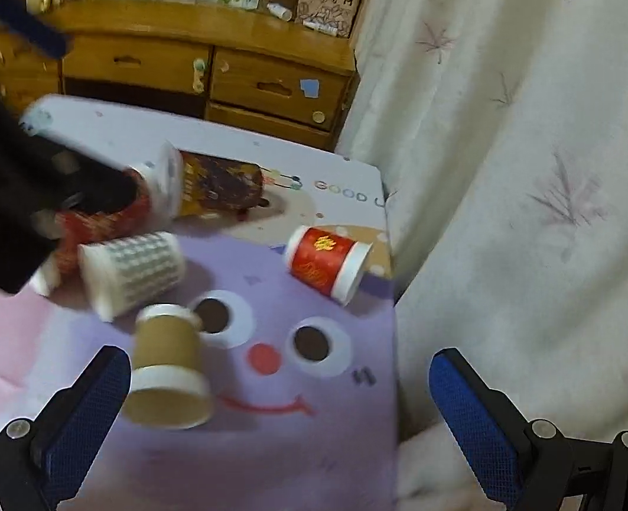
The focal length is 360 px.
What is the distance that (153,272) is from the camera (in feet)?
1.12

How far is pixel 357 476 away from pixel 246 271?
26.4 cm

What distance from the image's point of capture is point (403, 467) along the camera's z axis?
1.083 feet

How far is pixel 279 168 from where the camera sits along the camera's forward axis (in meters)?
0.58

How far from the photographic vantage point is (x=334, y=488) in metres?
0.30

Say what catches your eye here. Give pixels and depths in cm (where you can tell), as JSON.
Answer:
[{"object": "wooden dresser", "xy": [204, 63]}, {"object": "cream curtain", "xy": [529, 140]}, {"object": "tall red cup", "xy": [99, 223]}, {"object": "brown cup", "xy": [166, 377], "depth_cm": 25.4}]

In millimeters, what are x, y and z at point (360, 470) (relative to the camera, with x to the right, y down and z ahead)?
(52, 216, 321)

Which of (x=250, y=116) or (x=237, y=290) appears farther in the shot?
(x=250, y=116)

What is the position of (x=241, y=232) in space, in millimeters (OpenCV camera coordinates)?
(-94, -30, 465)

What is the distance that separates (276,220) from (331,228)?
8.3cm

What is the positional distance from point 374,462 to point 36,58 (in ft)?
5.19

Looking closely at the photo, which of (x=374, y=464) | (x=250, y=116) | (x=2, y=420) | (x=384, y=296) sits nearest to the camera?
(x=2, y=420)

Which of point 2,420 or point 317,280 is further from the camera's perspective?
point 317,280

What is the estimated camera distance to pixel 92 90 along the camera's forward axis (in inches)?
43.03

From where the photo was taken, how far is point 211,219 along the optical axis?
46.2 cm

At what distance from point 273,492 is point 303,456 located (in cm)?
4.7

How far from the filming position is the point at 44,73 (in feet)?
3.23

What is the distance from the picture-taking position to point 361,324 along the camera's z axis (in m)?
0.44
